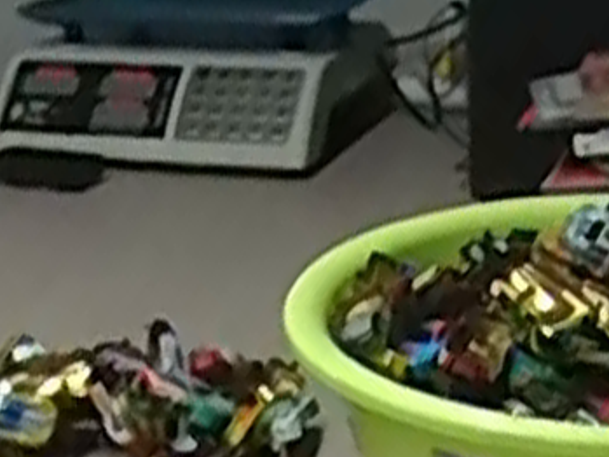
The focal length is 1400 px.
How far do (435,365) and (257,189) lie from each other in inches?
26.76

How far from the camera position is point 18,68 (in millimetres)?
1430

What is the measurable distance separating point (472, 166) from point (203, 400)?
1.735 ft

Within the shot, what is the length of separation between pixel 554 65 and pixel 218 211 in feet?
1.312

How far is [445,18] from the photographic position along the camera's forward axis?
1517mm

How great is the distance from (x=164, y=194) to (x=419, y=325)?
2.253ft

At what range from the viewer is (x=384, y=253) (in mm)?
728

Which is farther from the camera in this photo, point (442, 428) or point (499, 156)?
point (499, 156)

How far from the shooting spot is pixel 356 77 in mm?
1480

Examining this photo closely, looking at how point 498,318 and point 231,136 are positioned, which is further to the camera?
point 231,136

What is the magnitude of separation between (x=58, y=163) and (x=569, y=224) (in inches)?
28.58

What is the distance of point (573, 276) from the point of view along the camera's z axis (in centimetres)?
62.8

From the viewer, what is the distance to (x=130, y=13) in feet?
5.372

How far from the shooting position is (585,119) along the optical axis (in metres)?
0.975

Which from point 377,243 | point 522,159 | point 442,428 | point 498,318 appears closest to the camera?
point 442,428

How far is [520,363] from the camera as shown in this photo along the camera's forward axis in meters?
0.608

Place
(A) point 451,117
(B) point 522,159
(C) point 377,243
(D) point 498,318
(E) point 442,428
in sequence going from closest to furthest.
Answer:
(E) point 442,428 < (D) point 498,318 < (C) point 377,243 < (B) point 522,159 < (A) point 451,117

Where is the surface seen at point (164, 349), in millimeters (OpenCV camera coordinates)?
(-81, 71, 828)

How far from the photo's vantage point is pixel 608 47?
102.3 cm

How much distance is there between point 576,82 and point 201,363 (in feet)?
1.233

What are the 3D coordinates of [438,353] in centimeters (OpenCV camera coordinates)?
(6.0, 5.6, 62.8)

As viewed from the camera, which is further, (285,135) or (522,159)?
(285,135)

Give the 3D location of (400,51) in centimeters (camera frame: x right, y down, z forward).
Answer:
(11.0, -20.2, 160.8)
